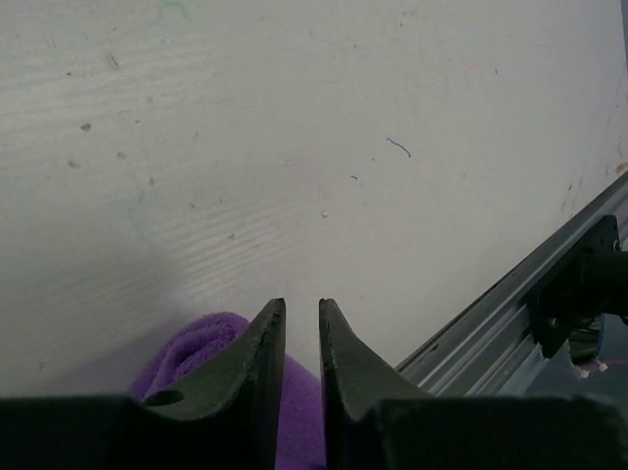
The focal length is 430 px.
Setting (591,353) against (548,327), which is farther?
(591,353)

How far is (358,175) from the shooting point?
0.837 ft

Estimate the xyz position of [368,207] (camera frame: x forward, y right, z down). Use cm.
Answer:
(26.1, 3.3, -1.7)

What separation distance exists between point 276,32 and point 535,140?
0.273 m

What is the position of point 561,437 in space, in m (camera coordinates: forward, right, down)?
(0.031, 0.018, 0.015)

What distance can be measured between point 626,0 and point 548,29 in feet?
0.812

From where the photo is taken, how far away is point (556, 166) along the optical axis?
0.409 m

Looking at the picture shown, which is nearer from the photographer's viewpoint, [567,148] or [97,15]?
[97,15]

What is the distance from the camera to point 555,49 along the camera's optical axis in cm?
39.8

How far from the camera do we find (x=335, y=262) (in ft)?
0.810

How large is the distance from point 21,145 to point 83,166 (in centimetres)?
2.1

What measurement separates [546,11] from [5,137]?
433mm

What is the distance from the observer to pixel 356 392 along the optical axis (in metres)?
0.073

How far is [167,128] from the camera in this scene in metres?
0.188

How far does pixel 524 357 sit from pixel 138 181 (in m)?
0.349

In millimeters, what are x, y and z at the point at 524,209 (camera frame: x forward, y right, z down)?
(374, 185, -22)

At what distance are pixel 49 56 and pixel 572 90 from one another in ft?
1.488

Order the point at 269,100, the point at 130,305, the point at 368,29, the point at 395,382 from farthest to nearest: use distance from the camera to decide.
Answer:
the point at 368,29, the point at 269,100, the point at 130,305, the point at 395,382

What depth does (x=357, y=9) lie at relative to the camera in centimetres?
24.9

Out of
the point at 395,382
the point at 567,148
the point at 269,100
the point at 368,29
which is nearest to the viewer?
the point at 395,382

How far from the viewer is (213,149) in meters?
0.201

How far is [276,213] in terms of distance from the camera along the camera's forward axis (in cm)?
22.3

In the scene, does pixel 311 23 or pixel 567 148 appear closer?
pixel 311 23
